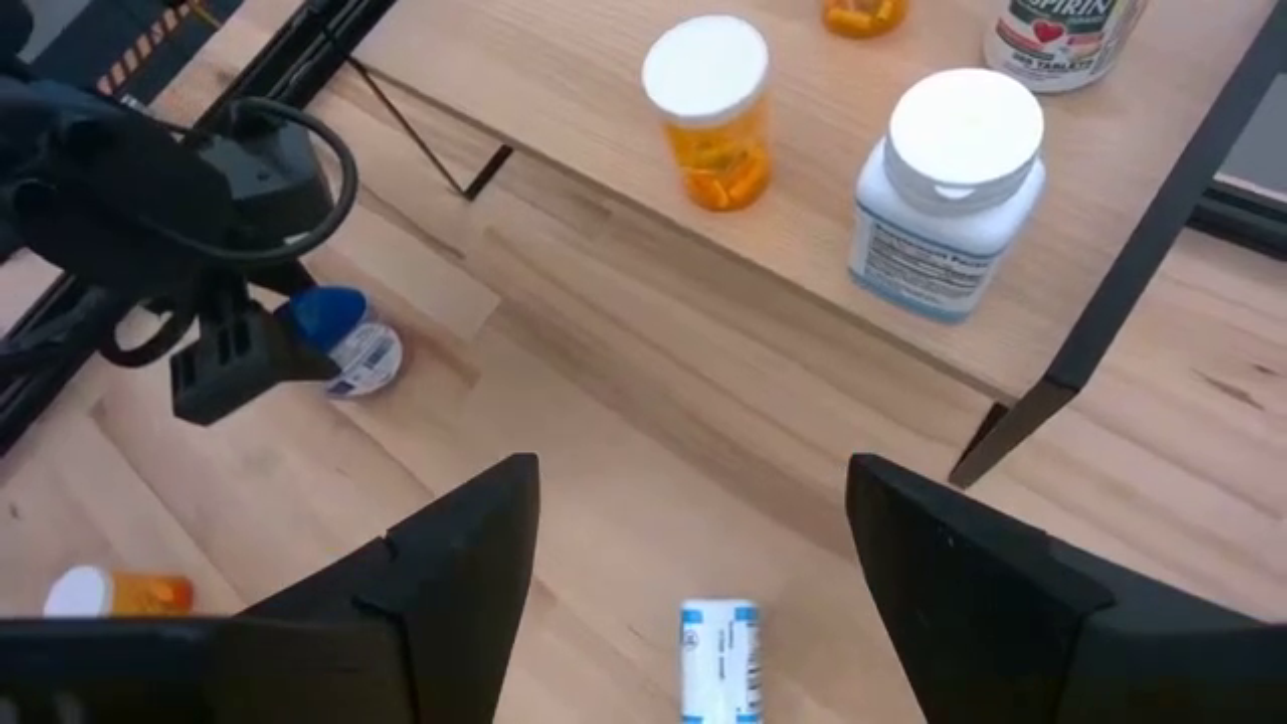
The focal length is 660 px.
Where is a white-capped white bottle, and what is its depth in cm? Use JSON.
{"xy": [954, 171], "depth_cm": 17.5}
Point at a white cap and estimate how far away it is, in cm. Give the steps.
Position in the image: (708, 57)
Edges: (642, 71), (767, 71)
Apparent size = 767 - 642 = 125 px
Actual size: about 4.5 cm
Distance from the camera = focal length * actual size / apparent size = 660 * 4.5 / 125 = 23.8 cm
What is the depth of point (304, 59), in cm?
60.2
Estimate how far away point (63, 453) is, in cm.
53.1
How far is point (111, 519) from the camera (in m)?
0.496
